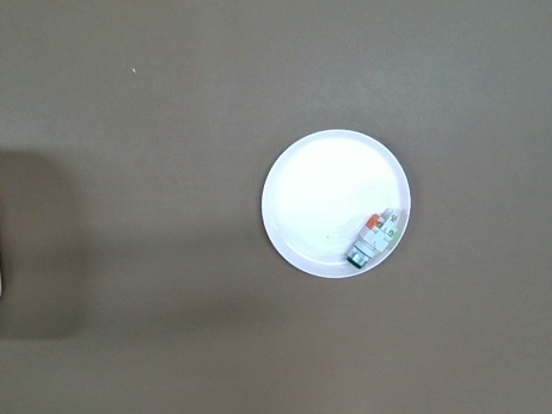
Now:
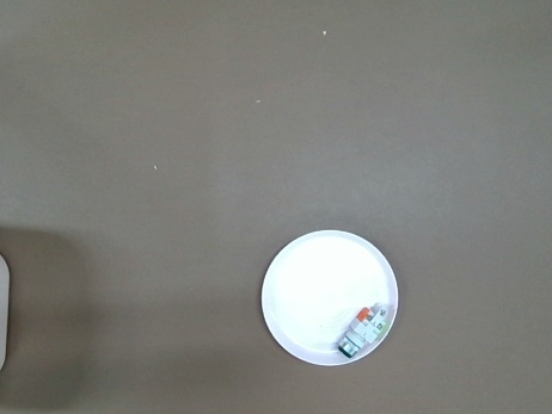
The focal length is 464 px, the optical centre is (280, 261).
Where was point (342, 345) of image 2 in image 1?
[351, 255]
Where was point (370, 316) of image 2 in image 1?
[381, 223]
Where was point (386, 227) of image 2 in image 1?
[396, 123]
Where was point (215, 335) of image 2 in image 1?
[216, 253]
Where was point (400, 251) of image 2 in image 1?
[412, 149]
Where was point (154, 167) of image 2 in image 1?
[133, 70]
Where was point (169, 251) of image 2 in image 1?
[158, 164]
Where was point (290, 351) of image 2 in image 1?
[296, 265]
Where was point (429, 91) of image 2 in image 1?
out of view
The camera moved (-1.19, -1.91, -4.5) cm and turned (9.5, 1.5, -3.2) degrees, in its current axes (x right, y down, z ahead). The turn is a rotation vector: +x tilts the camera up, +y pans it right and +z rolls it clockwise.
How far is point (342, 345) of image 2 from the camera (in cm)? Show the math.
Match in image 1: (351, 255)
Lens distortion: small
Without the rotation = (351, 255) rotated by (-9.5, -1.5, 3.2) degrees = (337, 336)
Disparity in y = 336 - 345 = -9 px, too small to triangulate
Depth ~ 62.3 cm
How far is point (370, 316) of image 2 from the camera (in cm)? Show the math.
Match in image 1: (381, 223)
Lens distortion: small
Without the rotation = (381, 223) rotated by (-9.5, -1.5, 3.2) degrees = (368, 305)
Disparity in y = 305 - 316 = -11 px
Pixels from centre = 305 - 261 = 44 px
Depth = (focal length * move down - pixels from centre * move ahead) / disparity = (464 * (-1.91) - 44 * (-4.5)) / (-11) = (-886.24 - (-198)) / (-11) = -688.24 / (-11) = 62.6 cm
